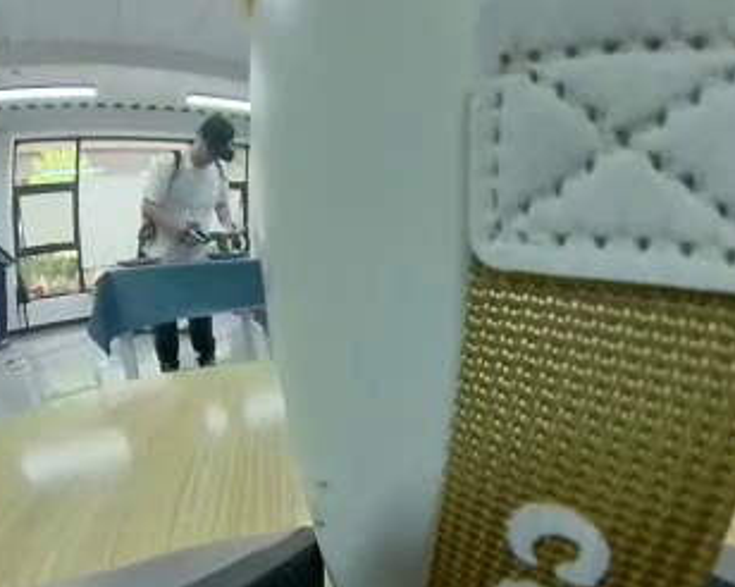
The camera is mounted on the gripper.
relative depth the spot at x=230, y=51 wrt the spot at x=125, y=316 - 2.05m.
